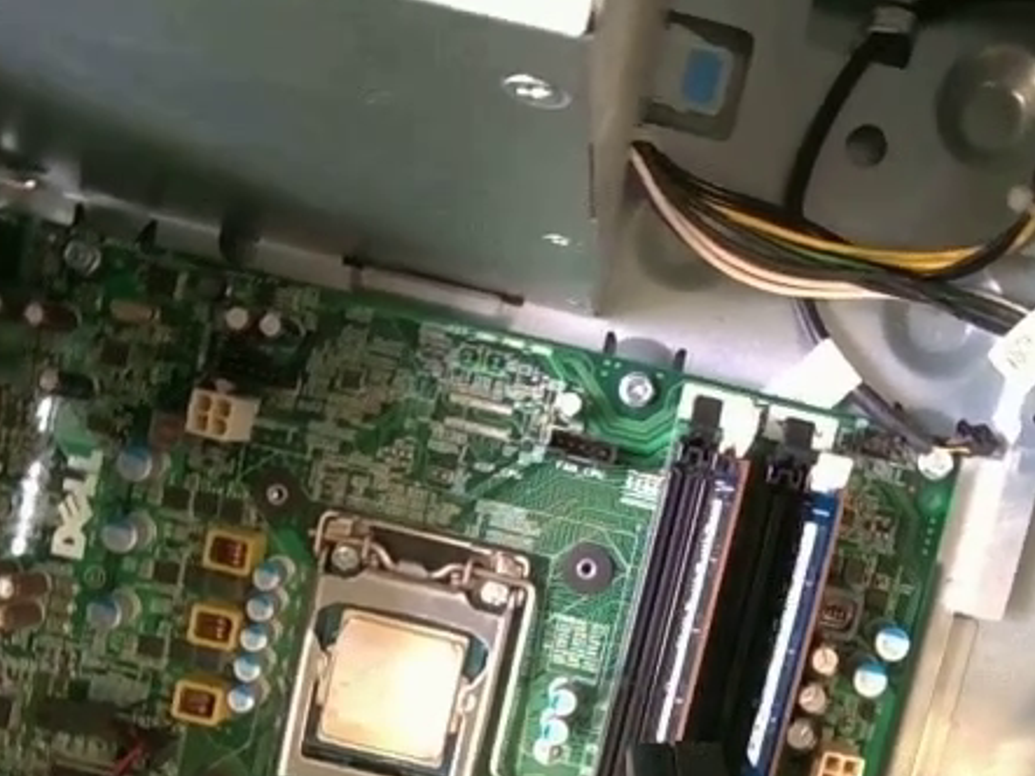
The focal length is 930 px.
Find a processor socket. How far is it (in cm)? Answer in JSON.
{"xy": [417, 639], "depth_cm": 21.5}
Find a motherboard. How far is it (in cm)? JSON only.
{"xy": [344, 576], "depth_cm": 21.6}
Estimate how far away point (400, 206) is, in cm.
15.3
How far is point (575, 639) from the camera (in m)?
0.220
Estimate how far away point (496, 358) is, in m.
0.215
